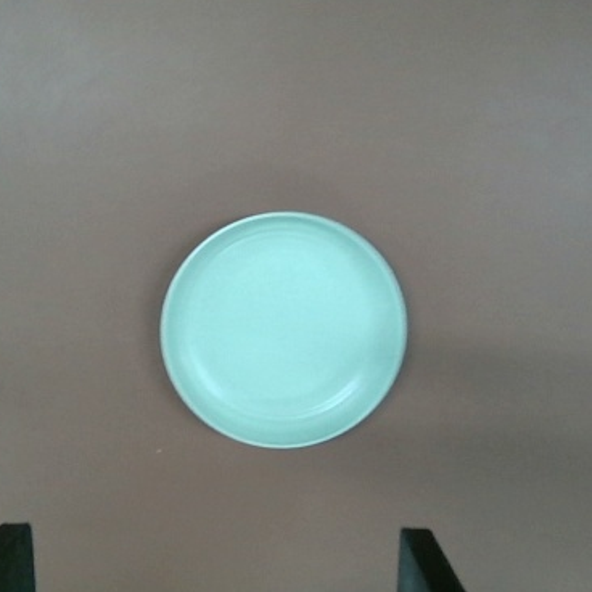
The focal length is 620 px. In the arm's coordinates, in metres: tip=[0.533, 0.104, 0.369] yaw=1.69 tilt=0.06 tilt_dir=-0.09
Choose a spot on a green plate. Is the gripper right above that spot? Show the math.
Green plate: pixel (285, 308)
Where the gripper would land: (251, 307)
Error right in the picture ≈ 0.028 m
Error up in the picture ≈ 0.000 m
Picture right, in the arm's axes = (cos(yaw), sin(yaw)) = (cos(1.69), sin(1.69)) = (-0.119, 0.993)
Picture up, in the arm's axes = (-sin(yaw), cos(yaw)) = (-0.993, -0.119)
Move = error right · picture right + error up · picture up = 0.028 · (-0.119, 0.993) + 0.000 · (-0.993, -0.119) = (-0.003, 0.028) m
Target = tip + move = (0.533, 0.104) + (-0.003, 0.028) = (0.530, 0.132) m
Distance to move = √((-0.003)² + 0.028²) = 0.028 m
Lined up (within 0.02 m)? 0.028 ≥ 0.02, so no
